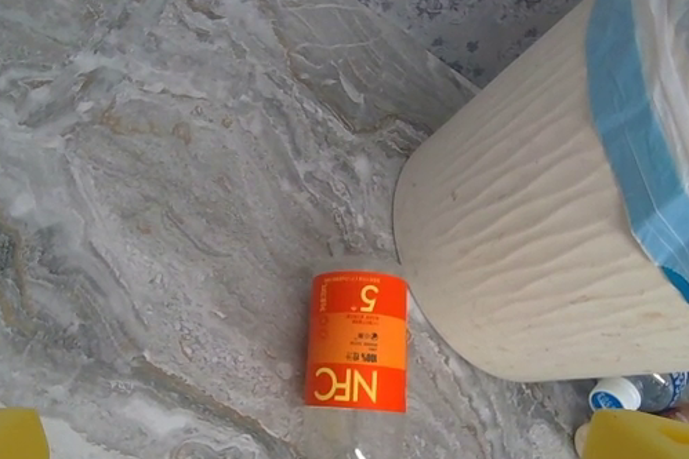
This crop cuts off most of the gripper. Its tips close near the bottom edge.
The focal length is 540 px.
Prompt: I want to know how far the orange-labelled bottle at pixel x=358, y=360 is from the camera.
A) 0.62 m
B) 0.29 m
Response: B)

Prompt: The orange-labelled bottle at pixel x=358, y=360: left or right of the hand?
A) left
B) right
Response: B)

